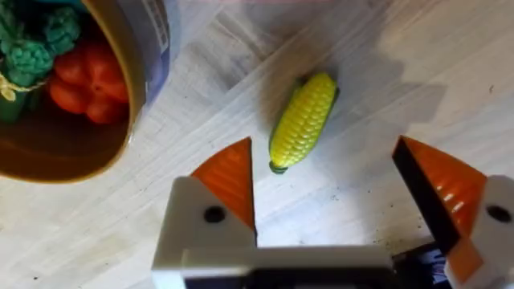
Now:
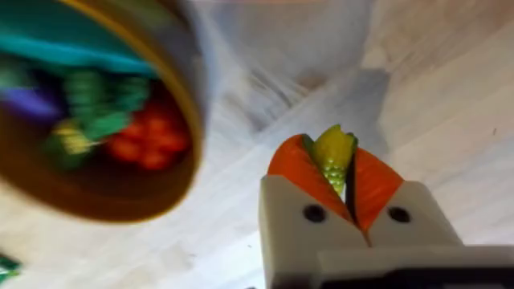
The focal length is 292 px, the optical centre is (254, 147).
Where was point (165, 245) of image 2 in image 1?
[141, 211]
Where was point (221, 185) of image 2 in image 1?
[193, 147]
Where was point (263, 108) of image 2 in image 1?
[233, 61]
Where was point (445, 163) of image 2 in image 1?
[434, 125]
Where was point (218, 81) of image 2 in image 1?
[181, 29]
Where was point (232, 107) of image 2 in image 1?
[199, 60]
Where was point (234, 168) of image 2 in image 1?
[205, 130]
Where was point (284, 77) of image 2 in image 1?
[254, 24]
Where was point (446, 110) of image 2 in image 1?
[437, 64]
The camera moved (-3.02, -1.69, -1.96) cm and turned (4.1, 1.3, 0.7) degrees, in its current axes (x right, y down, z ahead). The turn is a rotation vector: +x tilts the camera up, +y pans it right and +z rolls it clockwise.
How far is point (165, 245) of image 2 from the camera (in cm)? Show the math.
Same point in image 1: (141, 211)
Lens distortion: small
Without the rotation = (141, 211) rotated by (-4.1, -1.3, -0.7) degrees = (132, 235)
Shift in x = 132 - 165 = -33 px
Pixels from centre = 132 - 254 = -122 px
Depth = (focal length * move right - pixels from centre * move ahead) / shift = (292 * (-3.02) - (-122) * (-1.96)) / (-33) = (-881.84 - 239.12) / (-33) = -1120.96 / (-33) = 34.0 cm
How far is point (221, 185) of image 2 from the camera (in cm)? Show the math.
Same point in image 1: (193, 147)
Lens distortion: small
Without the rotation = (193, 147) rotated by (-4.1, -1.3, -0.7) degrees = (186, 169)
Shift in x = 186 - 221 = -35 px
Pixels from centre = 186 - 254 = -68 px
Depth = (focal length * move right - pixels from centre * move ahead) / shift = (292 * (-3.02) - (-68) * (-1.96)) / (-35) = (-881.84 - 133.28) / (-35) = -1015.12 / (-35) = 29.0 cm
